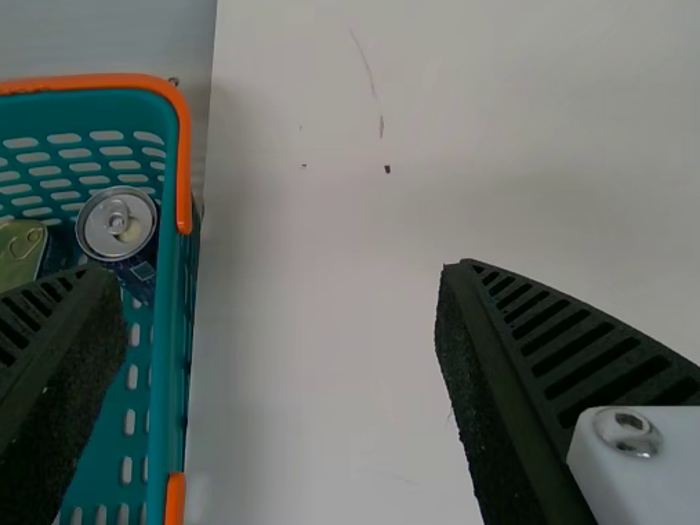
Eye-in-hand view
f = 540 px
* **true distance the basket located at (173, 319) to the point at (147, 22) (inches):** 14.6
* **depth to the point at (380, 393) (inches):** 12.7
* **the basket located at (173, 319) depth estimate (inches):** 10.9
* **camera-to-point at (599, 120) distance (inches):** 15.2
